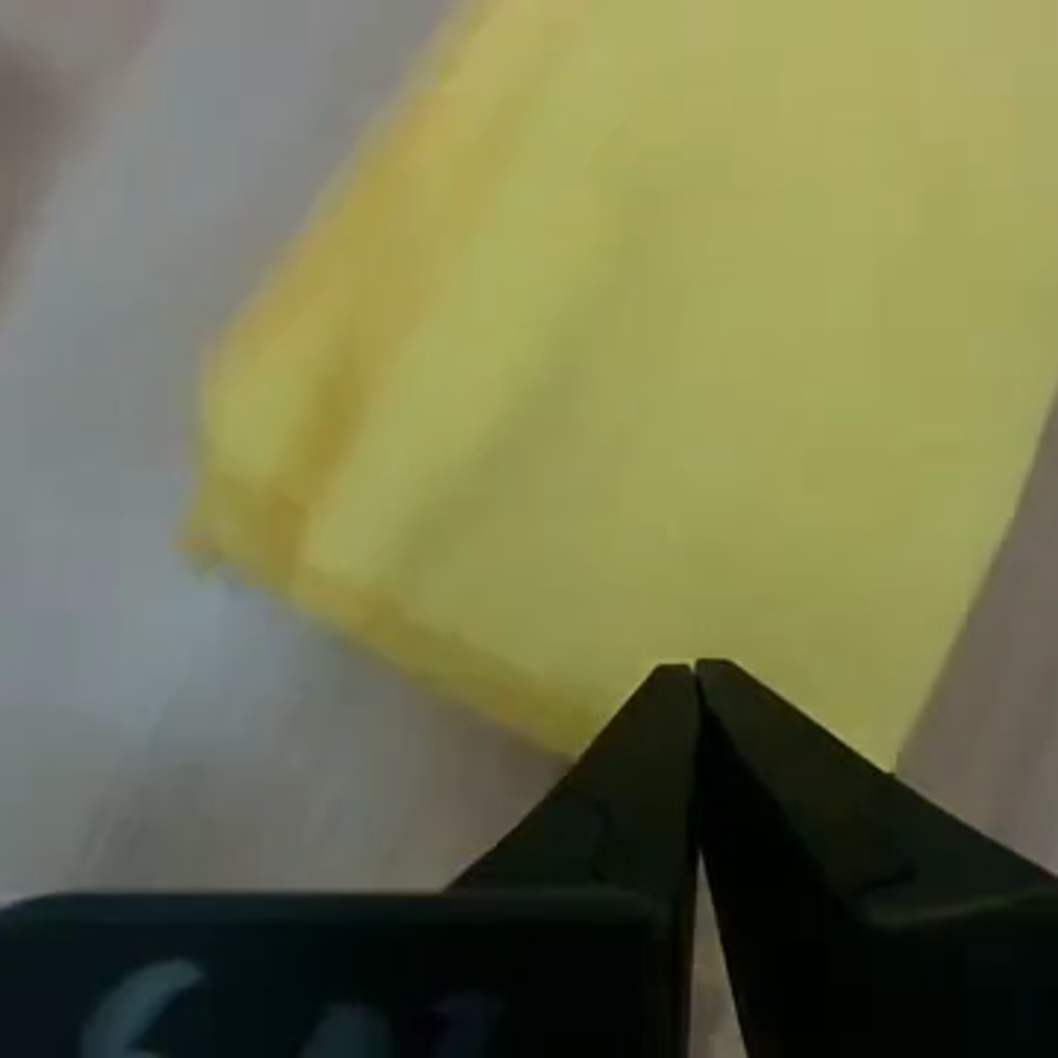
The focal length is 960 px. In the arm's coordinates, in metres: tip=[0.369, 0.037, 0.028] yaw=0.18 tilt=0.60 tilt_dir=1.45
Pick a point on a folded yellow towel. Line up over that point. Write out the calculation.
Folded yellow towel: pixel (712, 324)
Going straight down, the gripper lands at: (626, 716)
Gap right in the picture: about 0.008 m
Gap up in the picture: about 0.053 m
Picture right, in the arm's axes = (cos(yaw), sin(yaw)) = (cos(0.18), sin(0.18)) = (0.984, 0.179)
Picture up, in the arm's axes = (-sin(yaw), cos(yaw)) = (-0.179, 0.984)
Move = gap right * picture right + gap up * picture up = 0.008 * (0.984, 0.179) + 0.053 * (-0.179, 0.984) = (-0.002, 0.054) m
Target = tip + move = (0.369, 0.037) + (-0.002, 0.054) = (0.367, 0.091) m
Length of the move = sqrt((-0.002)^2 + 0.054^2) = 0.054 m
Lined up already (within 0.02 m)? 0.054 >= 0.02, so no
